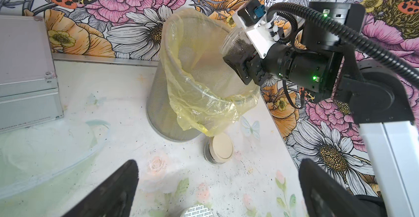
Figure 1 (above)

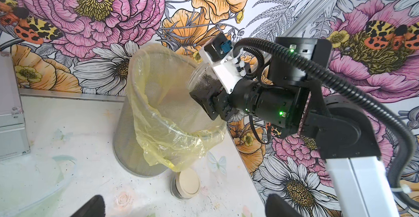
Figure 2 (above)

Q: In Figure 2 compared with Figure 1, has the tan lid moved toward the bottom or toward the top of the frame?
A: toward the bottom
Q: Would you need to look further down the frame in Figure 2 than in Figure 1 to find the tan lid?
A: yes
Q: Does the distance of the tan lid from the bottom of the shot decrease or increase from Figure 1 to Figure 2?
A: decrease
